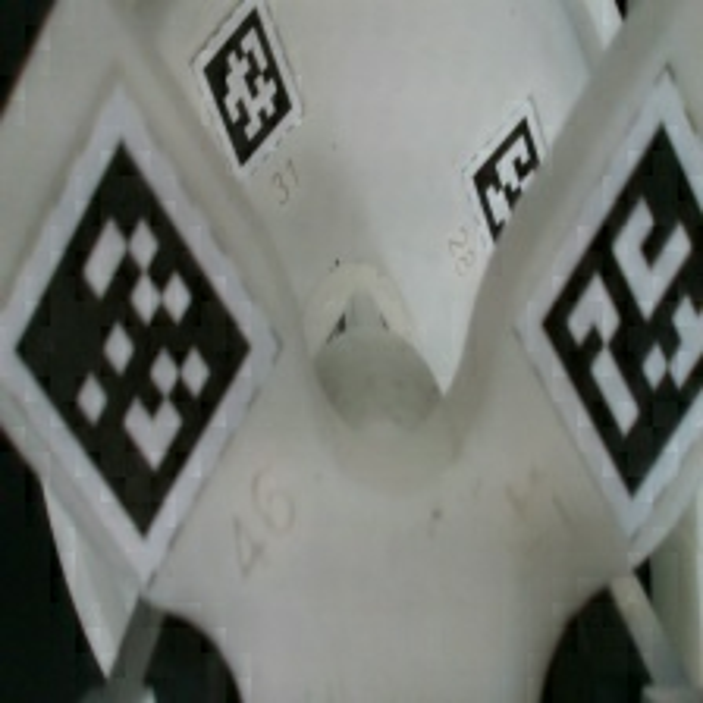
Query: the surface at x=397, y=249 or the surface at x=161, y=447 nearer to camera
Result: surface at x=161, y=447
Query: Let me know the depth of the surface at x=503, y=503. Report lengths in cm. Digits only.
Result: 5
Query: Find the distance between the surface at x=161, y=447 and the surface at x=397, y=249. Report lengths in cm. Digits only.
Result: 10
